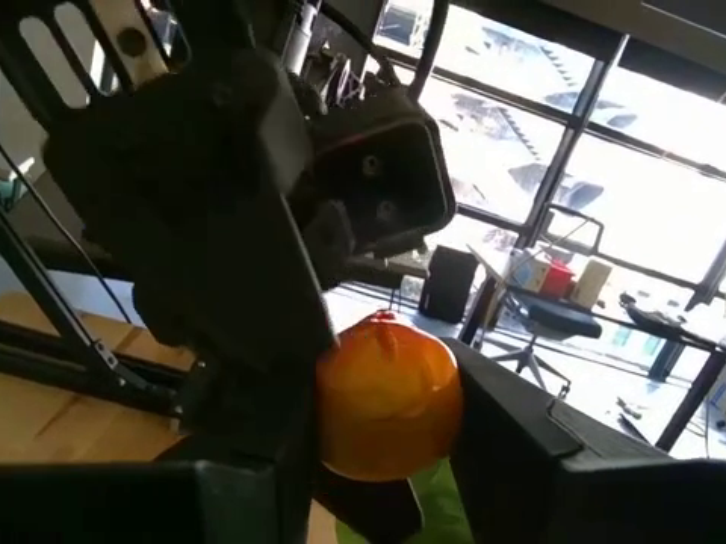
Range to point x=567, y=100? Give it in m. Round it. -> ~3.35 metres.
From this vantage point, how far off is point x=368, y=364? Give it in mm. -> ~85 millimetres.
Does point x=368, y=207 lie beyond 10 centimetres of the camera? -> Yes.
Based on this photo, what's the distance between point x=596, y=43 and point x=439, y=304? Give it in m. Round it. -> ~1.98 metres.
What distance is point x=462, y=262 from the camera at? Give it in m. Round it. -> ~3.46 metres.
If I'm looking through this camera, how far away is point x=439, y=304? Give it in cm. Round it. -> ~357 centimetres.
